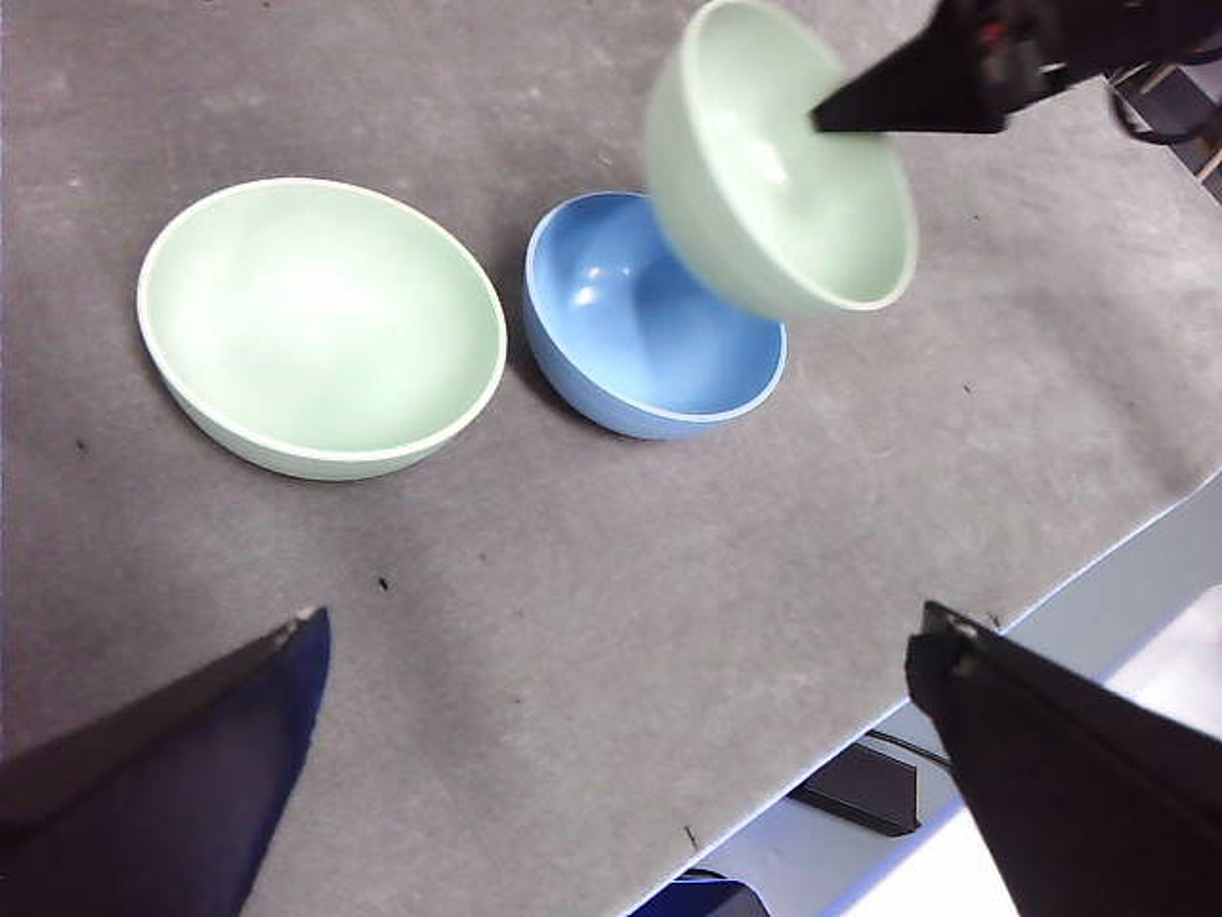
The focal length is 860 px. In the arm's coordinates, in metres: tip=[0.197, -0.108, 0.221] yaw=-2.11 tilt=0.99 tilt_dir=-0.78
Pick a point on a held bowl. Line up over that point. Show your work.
Held bowl: at (774, 165)
Going straight down, the gripper lands at: (410, 865)
Error right in the picture ≈ 0.121 m
Error up in the picture ≈ 0.306 m
Picture right, in the arm's axes = (cos(yaw), sin(yaw)) = (cos(-2.11), sin(-2.11)) = (-0.513, -0.858)
Picture up, in the arm's axes = (-sin(yaw), cos(yaw)) = (0.858, -0.513)
Move = error right * picture right + error up * picture up = 0.121 * (-0.513, -0.858) + 0.306 * (0.858, -0.513) = (0.200, -0.261) m
New position = tip + move = (0.197, -0.108) + (0.200, -0.261) = (0.397, -0.369) m
Length of the move = sqrt(0.200^2 + (-0.261)^2) = 0.329 m
Lined up already (within 0.02 m)? 0.329 >= 0.02, so no
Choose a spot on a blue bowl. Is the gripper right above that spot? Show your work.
Blue bowl: at (642, 323)
Going straight down, the gripper lands at: (410, 865)
Error right in the picture ≈ 0.087 m
Error up in the picture ≈ 0.272 m
Picture right, in the arm's axes = (cos(yaw), sin(yaw)) = (cos(-2.11), sin(-2.11)) = (-0.513, -0.858)
Picture up, in the arm's axes = (-sin(yaw), cos(yaw)) = (0.858, -0.513)
Move = error right * picture right + error up * picture up = 0.087 * (-0.513, -0.858) + 0.272 * (0.858, -0.513) = (0.189, -0.214) m
New position = tip + move = (0.197, -0.108) + (0.189, -0.214) = (0.386, -0.322) m
Length of the move = sqrt(0.189^2 + (-0.214)^2) = 0.286 m
Lined up (within 0.02 m)? 0.286 >= 0.02, so no
